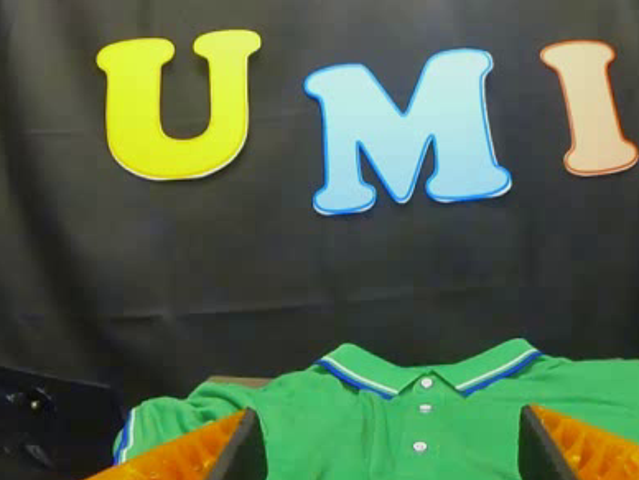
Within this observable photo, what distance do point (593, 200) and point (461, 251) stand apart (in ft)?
0.859

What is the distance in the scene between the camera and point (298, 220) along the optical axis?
943 mm

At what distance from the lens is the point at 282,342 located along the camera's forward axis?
3.075 feet

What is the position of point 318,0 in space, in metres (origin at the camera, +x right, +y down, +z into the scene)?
(-0.015, -0.519, 0.940)

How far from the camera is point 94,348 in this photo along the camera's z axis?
0.928 m

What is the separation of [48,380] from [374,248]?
61.1cm

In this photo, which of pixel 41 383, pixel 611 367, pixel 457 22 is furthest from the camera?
pixel 457 22

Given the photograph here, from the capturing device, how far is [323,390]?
15.85 inches

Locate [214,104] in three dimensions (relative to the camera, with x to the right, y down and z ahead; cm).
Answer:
(-19.8, -27.9, 95.4)

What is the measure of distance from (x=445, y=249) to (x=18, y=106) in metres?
0.864

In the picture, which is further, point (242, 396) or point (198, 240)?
point (198, 240)

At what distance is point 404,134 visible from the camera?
915mm

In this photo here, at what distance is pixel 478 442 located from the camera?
0.309m

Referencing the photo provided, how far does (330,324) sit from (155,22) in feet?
2.423

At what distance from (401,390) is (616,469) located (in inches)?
11.48

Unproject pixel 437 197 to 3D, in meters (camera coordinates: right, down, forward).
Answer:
(0.201, -0.083, 0.909)

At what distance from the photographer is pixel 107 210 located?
3.078 feet

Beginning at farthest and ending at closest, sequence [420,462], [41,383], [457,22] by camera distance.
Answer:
[457,22] → [41,383] → [420,462]

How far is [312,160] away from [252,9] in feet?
1.211

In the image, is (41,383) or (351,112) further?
(351,112)

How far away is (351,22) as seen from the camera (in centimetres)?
93.0

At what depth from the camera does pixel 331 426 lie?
350 millimetres

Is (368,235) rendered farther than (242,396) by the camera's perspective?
Yes
